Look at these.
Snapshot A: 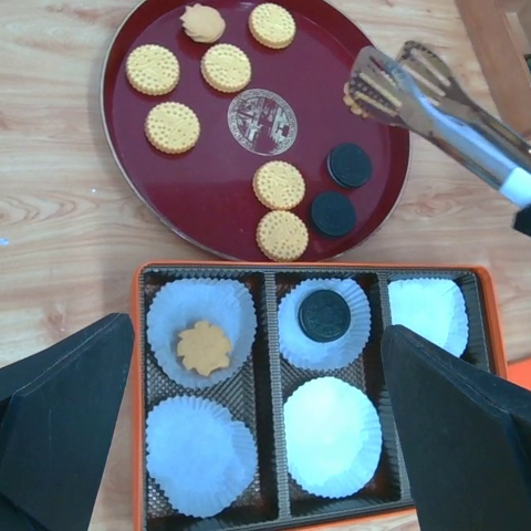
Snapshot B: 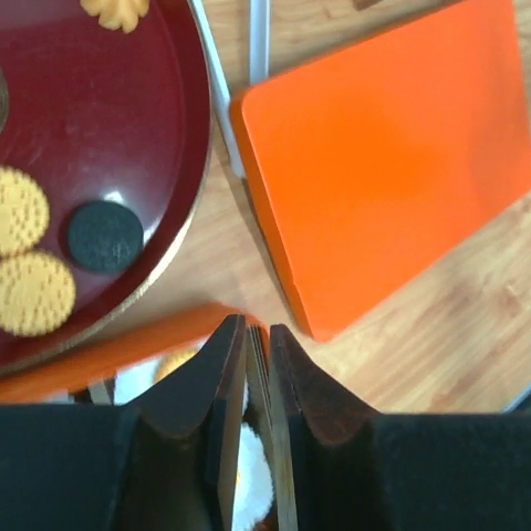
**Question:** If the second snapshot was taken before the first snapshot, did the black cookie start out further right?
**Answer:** no

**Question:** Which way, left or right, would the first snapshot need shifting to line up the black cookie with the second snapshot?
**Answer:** left

